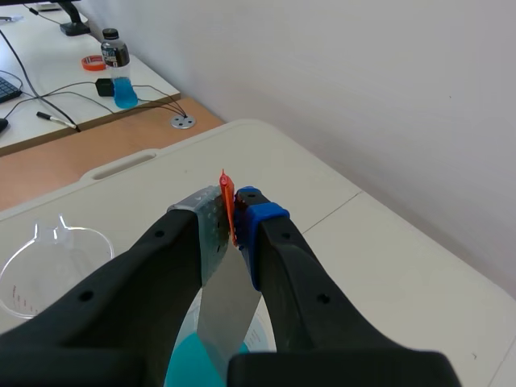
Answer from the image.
Moving the keyboard at (10,92) toward the blue solution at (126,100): is that a move to the left or to the right in this view?
right
Would the blue solution turn out too wide for fingers spreading to 10 cm?
nope
